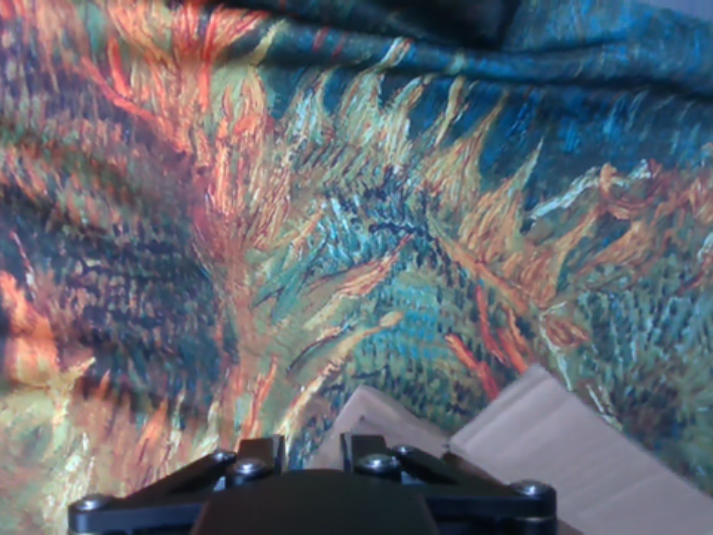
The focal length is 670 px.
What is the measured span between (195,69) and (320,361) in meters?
0.198

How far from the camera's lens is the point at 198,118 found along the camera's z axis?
0.407m

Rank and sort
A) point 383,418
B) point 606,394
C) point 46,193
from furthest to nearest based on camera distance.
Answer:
point 606,394, point 383,418, point 46,193

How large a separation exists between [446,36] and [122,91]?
0.203 m

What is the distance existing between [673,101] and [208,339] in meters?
0.361

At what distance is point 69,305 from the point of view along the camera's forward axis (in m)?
0.390

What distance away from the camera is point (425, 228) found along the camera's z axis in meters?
0.447

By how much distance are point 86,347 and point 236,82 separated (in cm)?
18.3

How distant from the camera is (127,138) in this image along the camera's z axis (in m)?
0.395

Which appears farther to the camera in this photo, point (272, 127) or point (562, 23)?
point (562, 23)

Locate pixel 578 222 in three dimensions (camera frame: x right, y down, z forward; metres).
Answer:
(0.154, -0.032, 0.475)

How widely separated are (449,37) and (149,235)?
224 millimetres

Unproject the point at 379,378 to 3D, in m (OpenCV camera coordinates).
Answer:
(0.015, 0.073, 0.444)

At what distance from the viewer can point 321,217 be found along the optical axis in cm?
42.9

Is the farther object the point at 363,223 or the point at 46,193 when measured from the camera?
the point at 363,223

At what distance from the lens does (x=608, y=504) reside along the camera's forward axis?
0.968 ft

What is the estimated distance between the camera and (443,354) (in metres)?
0.455

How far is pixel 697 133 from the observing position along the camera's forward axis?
49.7 cm

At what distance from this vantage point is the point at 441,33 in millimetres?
427

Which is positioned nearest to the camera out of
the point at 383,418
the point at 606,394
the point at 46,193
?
the point at 46,193

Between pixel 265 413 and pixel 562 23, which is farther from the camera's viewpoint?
pixel 562 23

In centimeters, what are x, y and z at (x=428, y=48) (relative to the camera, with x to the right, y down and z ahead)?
(4.3, -13.2, 40.6)

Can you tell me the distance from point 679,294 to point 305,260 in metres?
0.276
